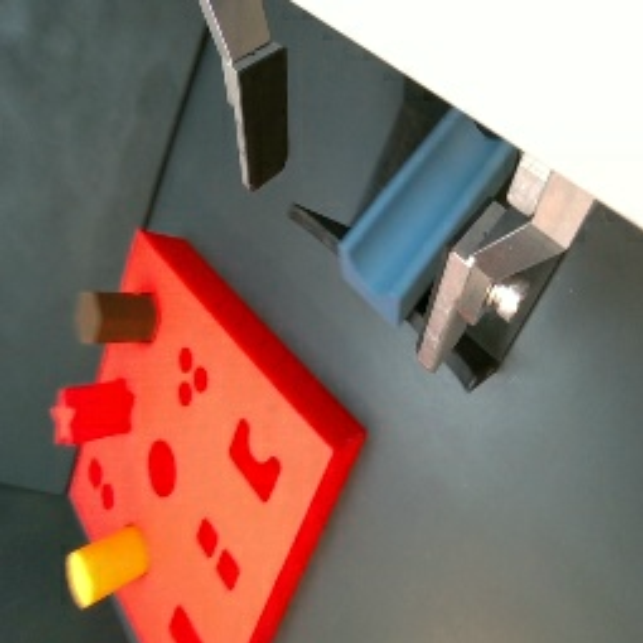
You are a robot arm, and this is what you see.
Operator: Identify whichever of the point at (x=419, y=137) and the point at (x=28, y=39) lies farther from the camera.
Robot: point at (x=28, y=39)
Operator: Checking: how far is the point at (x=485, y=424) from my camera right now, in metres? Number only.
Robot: 0.239
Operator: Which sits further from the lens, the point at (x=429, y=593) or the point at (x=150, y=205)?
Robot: point at (x=150, y=205)
